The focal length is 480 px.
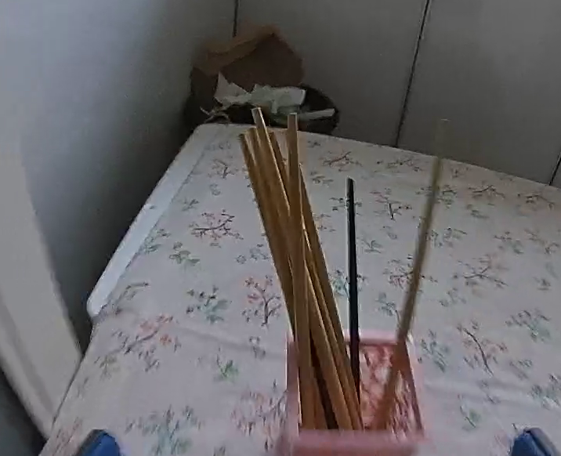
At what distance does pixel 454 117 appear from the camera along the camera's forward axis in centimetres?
103.4

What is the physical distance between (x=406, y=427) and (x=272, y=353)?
6.06 inches

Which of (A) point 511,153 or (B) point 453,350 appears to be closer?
(B) point 453,350

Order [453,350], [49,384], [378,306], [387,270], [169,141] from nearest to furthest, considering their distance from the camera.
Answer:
[49,384] < [453,350] < [378,306] < [387,270] < [169,141]

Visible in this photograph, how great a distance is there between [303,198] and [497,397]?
10.14 inches

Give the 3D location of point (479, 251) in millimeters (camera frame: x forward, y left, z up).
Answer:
(521, -227, -23)

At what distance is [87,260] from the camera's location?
0.61m

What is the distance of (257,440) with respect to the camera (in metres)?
0.32

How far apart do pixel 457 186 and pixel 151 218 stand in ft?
1.28

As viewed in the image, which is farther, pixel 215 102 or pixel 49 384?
pixel 215 102

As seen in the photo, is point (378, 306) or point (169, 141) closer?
point (378, 306)

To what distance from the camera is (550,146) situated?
3.313 feet

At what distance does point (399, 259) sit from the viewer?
49.7 cm

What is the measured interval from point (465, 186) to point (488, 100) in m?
0.48

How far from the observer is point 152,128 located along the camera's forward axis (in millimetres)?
745

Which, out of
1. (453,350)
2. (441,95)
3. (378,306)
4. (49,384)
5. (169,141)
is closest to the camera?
(49,384)

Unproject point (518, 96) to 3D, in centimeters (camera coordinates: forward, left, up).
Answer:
(96.7, -52.1, 31.2)

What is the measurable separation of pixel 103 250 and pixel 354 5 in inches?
27.77

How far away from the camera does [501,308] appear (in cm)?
45.1

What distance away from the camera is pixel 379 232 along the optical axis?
0.53 metres

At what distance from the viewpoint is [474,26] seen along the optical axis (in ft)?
2.97

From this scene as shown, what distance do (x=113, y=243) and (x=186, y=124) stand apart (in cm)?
30.7

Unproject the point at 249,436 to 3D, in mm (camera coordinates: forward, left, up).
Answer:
(323, 24, -148)
